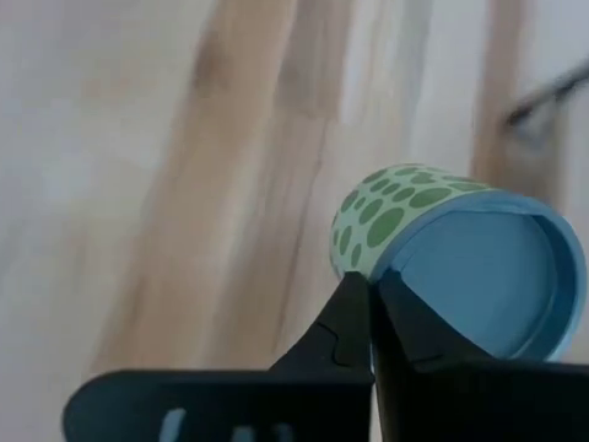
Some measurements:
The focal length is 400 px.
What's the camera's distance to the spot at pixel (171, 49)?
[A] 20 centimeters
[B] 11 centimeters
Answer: [A] 20 centimeters
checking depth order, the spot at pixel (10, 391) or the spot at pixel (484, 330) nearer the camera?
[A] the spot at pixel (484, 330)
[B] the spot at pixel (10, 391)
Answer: [A] the spot at pixel (484, 330)
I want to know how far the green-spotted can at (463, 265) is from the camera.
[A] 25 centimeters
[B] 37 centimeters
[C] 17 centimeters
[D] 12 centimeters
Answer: [D] 12 centimeters
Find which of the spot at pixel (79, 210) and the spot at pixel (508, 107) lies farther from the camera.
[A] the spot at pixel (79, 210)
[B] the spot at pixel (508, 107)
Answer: [B] the spot at pixel (508, 107)
